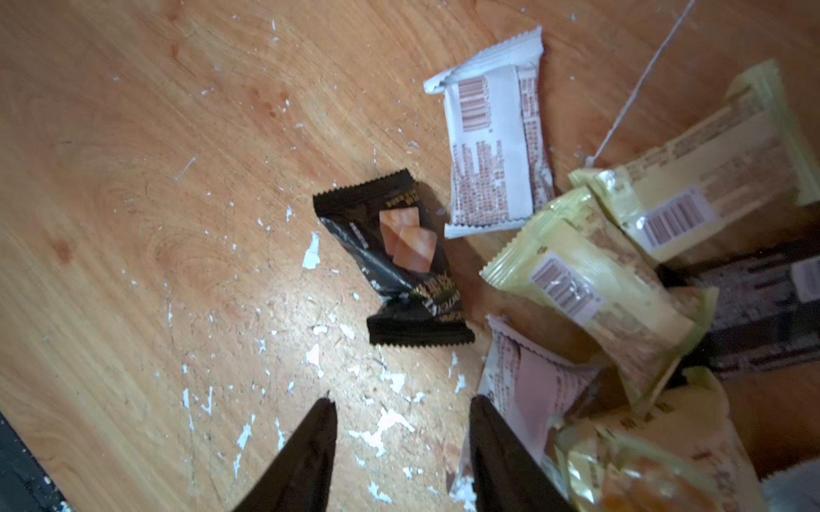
Input: A point further along the ray from the white cookie at (x=528, y=385) past the lone black cookie at (x=399, y=266) lies on which side of the lone black cookie at (x=399, y=266), right or left?
Output: left
Input: If you pan a magnifier upward starting at the photo's bottom edge, which of the white cookie at (x=528, y=385) or the lone black cookie at (x=399, y=266) does it pass over first?
Output: the white cookie
Input: Should a gripper that must stay clear of the white cookie at (x=528, y=385) avoid moving left from the lone black cookie at (x=399, y=266), as seen by the camera?
Output: no
Input: With a gradient filter shading the lower part of the frame, which of the white cookie at (x=528, y=385) or the lone black cookie at (x=399, y=266) receives heavier shading?
Output: the white cookie
